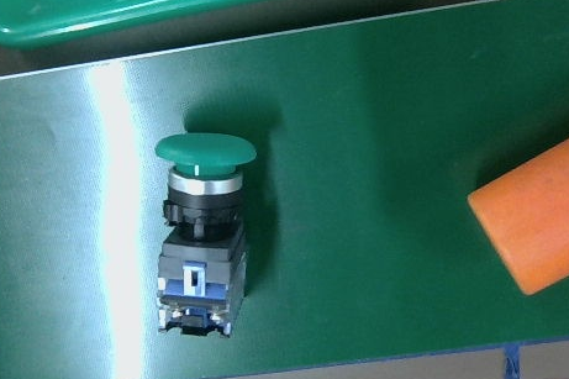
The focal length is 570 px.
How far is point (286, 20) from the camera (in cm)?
29.3
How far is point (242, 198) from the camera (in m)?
0.236
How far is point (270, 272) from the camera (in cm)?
25.6
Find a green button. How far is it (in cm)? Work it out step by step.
Location: (200, 153)
Edge pixels: (158, 155), (256, 155)
Apparent span = 256 − 158 = 98 px
Physical span ≈ 3.7 cm
Depth = focal length × physical span ÷ apparent span = 570 × 3.7 ÷ 98 = 21.5 cm
